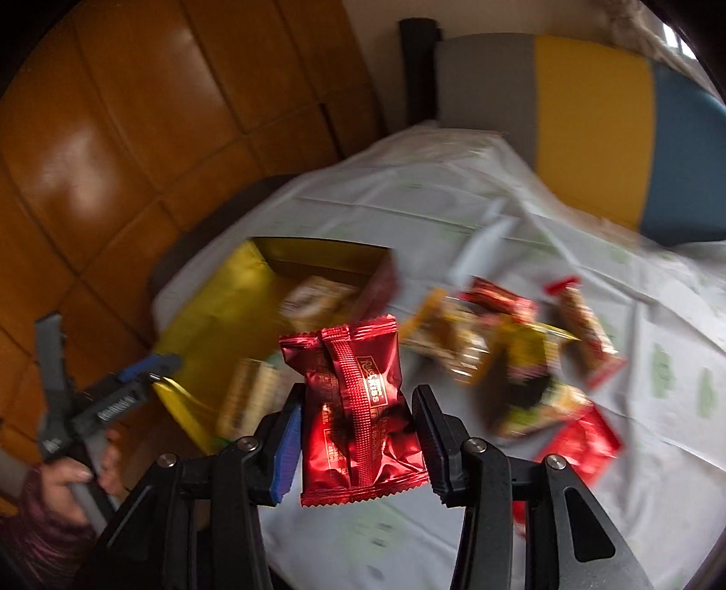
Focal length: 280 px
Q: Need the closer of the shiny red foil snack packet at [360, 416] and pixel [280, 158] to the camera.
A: the shiny red foil snack packet at [360, 416]
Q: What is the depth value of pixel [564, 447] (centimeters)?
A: 15.0cm
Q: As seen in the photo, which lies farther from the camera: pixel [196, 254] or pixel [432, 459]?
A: pixel [196, 254]
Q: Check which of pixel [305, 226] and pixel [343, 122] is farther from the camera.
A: pixel [343, 122]
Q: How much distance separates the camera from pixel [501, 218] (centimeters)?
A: 35.7cm
